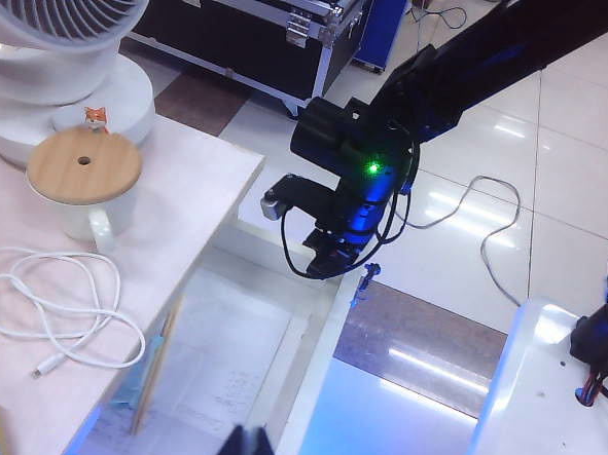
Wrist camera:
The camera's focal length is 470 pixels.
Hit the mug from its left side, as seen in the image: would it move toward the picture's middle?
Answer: yes
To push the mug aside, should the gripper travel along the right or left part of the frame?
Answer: left
